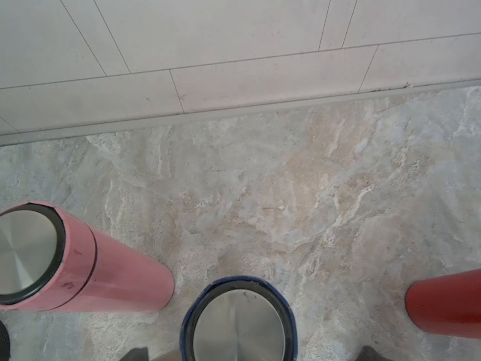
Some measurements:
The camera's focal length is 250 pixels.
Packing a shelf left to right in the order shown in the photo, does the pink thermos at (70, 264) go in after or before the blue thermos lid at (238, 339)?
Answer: before
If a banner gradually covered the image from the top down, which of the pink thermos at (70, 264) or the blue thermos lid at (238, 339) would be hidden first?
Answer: the pink thermos
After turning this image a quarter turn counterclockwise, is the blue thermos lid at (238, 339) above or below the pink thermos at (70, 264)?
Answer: above
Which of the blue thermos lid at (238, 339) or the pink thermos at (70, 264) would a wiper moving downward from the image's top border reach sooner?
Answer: the pink thermos
